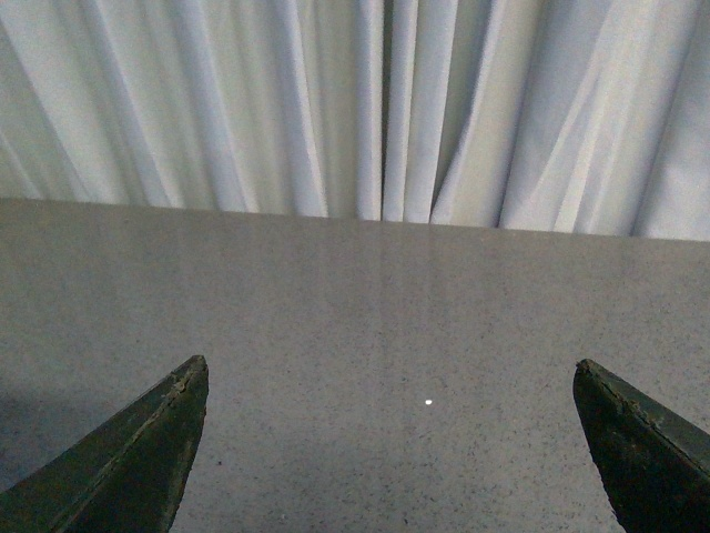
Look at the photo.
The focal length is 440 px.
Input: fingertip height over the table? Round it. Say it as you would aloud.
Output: Twenty-three centimetres.
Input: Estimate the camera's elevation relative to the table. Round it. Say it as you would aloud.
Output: Thirty centimetres.
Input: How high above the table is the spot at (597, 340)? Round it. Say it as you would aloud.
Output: Zero centimetres.
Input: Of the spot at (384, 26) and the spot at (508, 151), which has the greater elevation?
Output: The spot at (384, 26).
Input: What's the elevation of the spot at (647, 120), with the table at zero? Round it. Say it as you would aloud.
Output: Sixteen centimetres.
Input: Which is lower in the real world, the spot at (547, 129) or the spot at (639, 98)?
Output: The spot at (547, 129).
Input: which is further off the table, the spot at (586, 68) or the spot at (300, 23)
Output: The spot at (300, 23).
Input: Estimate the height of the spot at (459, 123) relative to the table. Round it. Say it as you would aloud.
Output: Fifteen centimetres.
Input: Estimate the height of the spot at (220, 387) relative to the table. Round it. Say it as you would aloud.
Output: Zero centimetres.
